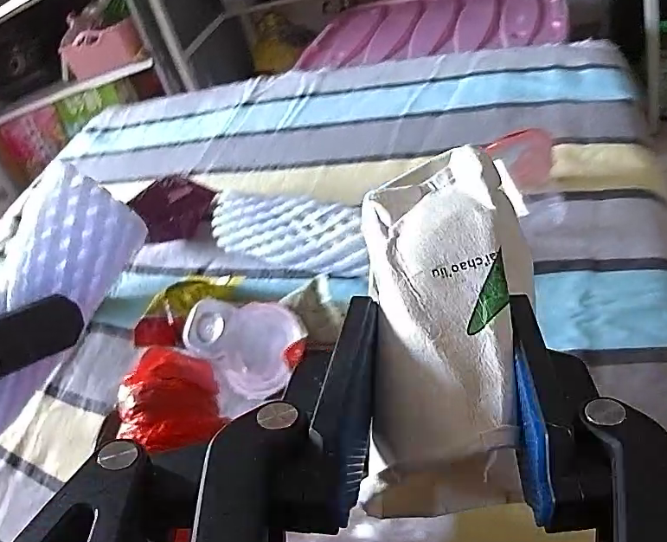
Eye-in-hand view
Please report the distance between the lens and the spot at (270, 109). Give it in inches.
18
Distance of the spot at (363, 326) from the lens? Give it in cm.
11
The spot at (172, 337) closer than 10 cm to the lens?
No
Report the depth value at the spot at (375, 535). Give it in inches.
6
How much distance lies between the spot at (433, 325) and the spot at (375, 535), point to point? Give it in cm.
9
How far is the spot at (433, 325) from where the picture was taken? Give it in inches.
4
